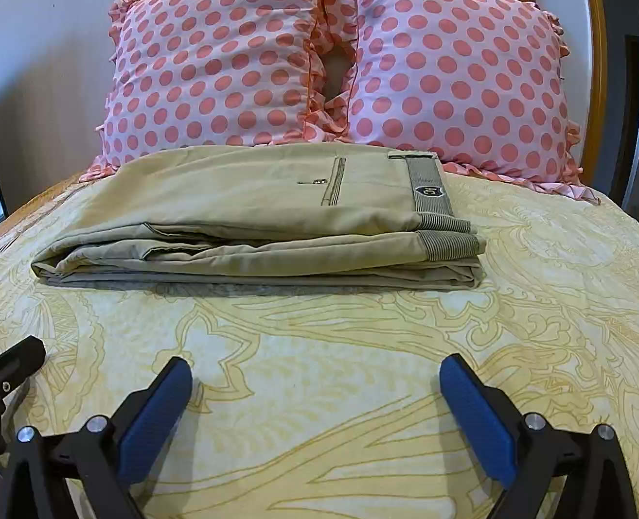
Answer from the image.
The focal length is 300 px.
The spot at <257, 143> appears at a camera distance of 422 mm.
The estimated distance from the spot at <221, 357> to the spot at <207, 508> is 66 mm.
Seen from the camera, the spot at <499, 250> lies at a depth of 193 mm.
